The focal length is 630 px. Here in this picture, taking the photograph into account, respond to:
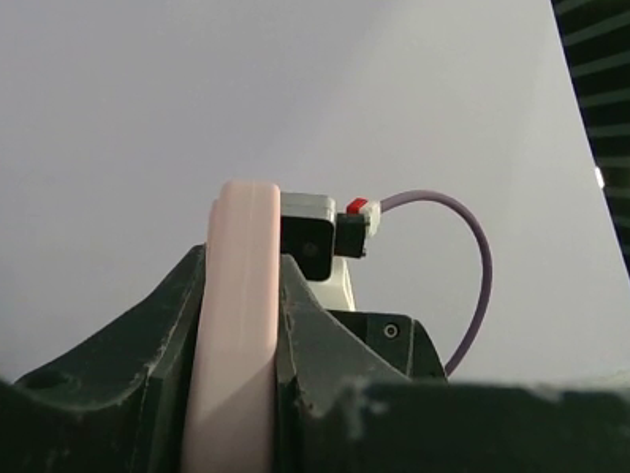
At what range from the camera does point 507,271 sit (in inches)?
37.78

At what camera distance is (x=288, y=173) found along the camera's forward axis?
88.3 centimetres

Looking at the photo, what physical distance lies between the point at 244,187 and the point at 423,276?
2.767 ft

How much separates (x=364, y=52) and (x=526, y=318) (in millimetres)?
465

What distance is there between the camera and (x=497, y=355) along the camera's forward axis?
971mm

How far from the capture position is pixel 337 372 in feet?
0.262

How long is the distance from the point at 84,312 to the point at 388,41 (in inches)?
22.62

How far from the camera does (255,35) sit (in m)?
0.853

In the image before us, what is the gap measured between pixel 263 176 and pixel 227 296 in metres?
0.783

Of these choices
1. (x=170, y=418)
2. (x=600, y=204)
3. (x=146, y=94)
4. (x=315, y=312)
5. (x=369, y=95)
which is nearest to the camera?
(x=170, y=418)

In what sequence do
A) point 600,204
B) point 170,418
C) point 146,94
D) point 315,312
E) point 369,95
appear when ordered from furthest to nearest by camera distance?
point 600,204 > point 369,95 > point 146,94 > point 315,312 > point 170,418

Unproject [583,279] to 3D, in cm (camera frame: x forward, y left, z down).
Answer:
(98.4, -40.5, 6.3)

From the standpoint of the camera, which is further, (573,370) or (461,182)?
(573,370)

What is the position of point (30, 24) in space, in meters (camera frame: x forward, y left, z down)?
(0.799, 0.387, -0.288)

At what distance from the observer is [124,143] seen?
83.5cm

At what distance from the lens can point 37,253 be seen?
2.719ft

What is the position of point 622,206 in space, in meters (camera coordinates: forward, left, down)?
(3.109, -1.479, -0.151)

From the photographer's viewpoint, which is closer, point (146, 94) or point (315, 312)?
point (315, 312)

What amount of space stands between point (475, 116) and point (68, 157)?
0.585 m

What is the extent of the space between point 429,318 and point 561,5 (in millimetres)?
2556

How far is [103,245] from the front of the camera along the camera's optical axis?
2.768ft

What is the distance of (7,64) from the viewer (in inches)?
31.42

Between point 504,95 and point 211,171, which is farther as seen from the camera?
point 504,95
